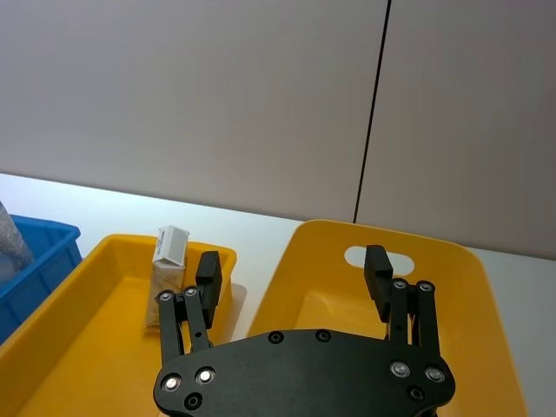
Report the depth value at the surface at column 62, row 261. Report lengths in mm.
441 mm.
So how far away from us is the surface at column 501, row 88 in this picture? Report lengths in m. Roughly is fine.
0.41 m.
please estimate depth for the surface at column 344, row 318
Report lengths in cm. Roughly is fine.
43 cm.
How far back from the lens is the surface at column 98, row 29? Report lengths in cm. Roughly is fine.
49 cm.
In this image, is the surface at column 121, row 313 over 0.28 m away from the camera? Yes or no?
Yes.
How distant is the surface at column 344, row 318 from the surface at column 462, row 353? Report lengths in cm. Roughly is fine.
14 cm.
